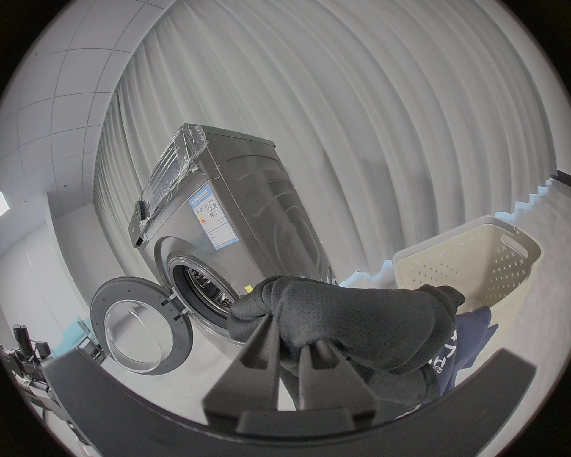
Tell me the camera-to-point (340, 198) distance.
around 0.726 metres

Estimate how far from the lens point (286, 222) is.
around 0.422 metres

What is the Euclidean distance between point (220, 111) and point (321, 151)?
around 0.595 metres

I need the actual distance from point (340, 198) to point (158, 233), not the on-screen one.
around 0.741 metres

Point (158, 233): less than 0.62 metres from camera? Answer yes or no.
yes

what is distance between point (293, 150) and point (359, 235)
around 0.527 metres

